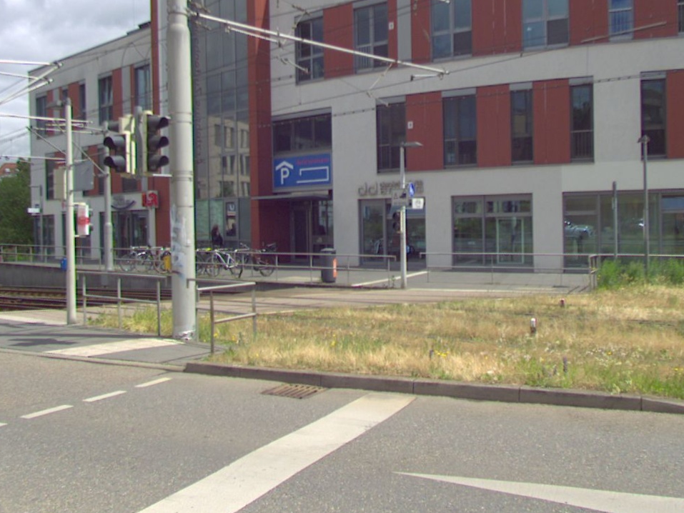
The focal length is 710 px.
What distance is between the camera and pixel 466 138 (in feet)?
87.2

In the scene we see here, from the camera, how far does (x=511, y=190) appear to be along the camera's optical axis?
2584 centimetres

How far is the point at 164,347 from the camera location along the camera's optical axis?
10.0 m

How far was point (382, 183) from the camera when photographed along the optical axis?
2819 cm

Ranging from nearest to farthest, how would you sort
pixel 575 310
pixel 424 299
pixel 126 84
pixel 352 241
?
pixel 575 310 < pixel 424 299 < pixel 352 241 < pixel 126 84

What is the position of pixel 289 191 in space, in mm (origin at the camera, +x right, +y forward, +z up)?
(-2340, 31156, 2788)

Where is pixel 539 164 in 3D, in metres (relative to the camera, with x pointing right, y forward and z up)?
(7.03, 25.43, 3.19)

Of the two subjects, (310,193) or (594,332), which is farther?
(310,193)

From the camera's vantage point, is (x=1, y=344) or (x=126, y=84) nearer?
(x=1, y=344)

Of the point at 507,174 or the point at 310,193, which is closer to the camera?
the point at 507,174

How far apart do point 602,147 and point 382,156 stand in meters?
8.24

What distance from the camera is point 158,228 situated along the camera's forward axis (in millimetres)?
35878

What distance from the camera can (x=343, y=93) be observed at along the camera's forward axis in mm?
29072

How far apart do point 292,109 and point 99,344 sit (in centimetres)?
2174

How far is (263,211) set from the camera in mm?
31347

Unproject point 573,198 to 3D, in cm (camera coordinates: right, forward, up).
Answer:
(814, 2521, 199)

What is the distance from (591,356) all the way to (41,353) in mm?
7206

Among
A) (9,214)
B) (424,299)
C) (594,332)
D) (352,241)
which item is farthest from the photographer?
(9,214)

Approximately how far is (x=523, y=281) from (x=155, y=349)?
1577 cm

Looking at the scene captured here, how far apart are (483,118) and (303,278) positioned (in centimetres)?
873

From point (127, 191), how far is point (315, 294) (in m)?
22.7

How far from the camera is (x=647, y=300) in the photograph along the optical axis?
15.5m

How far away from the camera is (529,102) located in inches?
1006
